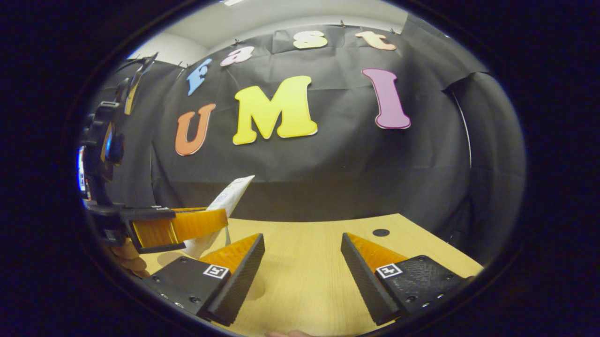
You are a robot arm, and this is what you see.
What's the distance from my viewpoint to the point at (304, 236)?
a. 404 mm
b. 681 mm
a
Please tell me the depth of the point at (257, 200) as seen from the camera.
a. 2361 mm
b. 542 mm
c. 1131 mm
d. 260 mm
b
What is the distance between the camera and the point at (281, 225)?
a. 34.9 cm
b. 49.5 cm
b
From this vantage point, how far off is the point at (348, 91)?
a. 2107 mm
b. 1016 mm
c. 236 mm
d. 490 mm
d
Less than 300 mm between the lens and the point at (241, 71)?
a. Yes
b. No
b
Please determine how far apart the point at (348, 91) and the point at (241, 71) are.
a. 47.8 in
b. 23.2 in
b
